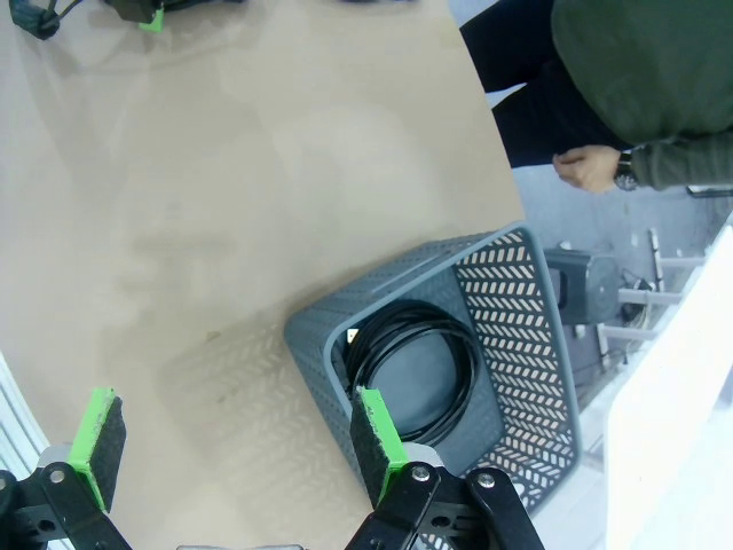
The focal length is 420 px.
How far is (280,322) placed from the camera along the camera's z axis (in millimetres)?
366

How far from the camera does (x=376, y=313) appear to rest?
0.374 metres

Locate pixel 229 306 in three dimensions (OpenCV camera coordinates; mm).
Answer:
(-118, 17, 366)

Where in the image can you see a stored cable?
[412,367]

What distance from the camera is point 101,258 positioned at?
341mm

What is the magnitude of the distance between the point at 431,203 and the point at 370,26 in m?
0.197

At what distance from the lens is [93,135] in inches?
12.87

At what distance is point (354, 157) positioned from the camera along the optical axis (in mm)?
369

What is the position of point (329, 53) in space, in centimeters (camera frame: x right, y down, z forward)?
(-3.0, -23.2, 36.9)

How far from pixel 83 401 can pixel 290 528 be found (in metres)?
0.242

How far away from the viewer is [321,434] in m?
0.366

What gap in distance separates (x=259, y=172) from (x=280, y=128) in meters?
0.046

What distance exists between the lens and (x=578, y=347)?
5.055 ft

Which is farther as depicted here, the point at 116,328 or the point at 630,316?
the point at 630,316

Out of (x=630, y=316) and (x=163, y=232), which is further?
(x=630, y=316)

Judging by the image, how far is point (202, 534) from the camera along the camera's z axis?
361 mm

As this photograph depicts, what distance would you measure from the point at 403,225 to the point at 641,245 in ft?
6.157
